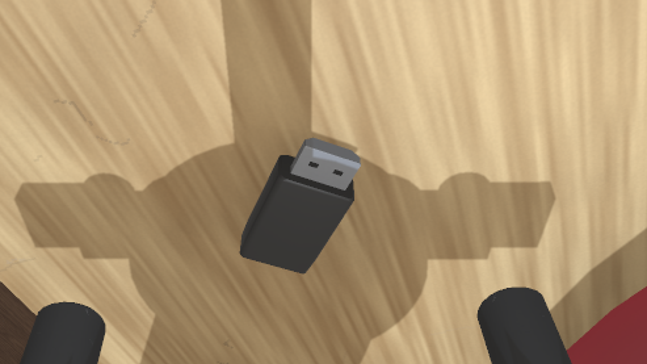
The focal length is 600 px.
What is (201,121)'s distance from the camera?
0.450 ft

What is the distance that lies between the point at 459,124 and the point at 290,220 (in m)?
0.05

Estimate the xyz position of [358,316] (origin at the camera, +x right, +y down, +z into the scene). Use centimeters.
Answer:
(1.1, 4.2, 18.8)

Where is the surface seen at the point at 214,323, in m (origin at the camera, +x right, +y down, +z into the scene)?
(-0.035, 0.045, 0.191)

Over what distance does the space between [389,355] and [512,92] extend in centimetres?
10.6

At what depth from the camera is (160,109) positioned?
0.442ft

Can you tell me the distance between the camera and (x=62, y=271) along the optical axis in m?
0.17

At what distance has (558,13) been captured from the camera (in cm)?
12.1

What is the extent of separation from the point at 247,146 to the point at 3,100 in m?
0.06

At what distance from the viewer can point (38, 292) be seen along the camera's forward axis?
0.18 m

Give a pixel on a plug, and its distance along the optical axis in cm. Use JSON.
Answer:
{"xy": [301, 205], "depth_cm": 14.3}

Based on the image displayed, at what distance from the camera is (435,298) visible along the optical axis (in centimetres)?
18.3

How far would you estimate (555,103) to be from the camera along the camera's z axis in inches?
5.33

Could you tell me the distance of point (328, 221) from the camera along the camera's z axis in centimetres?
14.6
